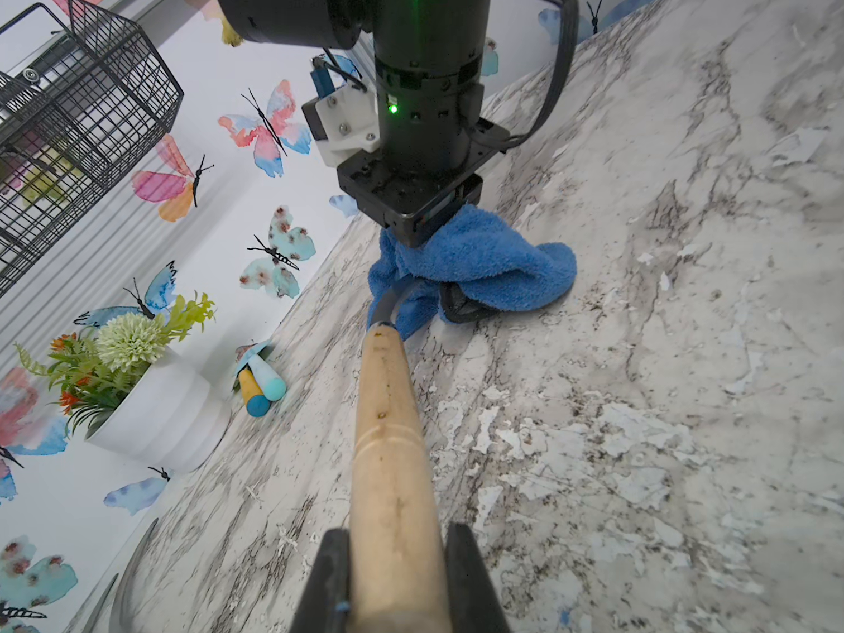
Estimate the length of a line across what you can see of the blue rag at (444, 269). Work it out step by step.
Physical span ≈ 14.0 cm
Endpoints: (370, 287), (559, 243)
Span in pixels = √((559 − 370)² + (287 − 243)²) = 194 px
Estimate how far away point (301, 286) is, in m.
0.644
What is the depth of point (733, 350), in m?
0.153
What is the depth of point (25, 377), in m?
0.459
